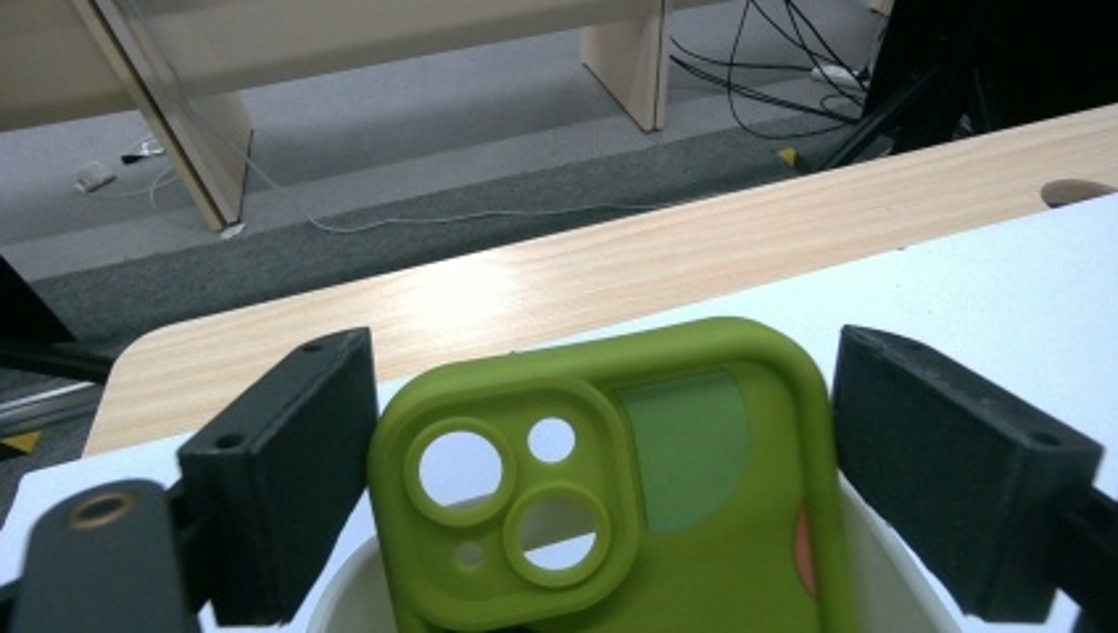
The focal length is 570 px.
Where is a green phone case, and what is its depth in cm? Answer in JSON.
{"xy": [684, 473], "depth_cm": 9.4}
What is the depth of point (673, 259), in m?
0.326
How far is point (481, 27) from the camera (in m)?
1.397
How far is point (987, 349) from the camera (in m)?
0.247
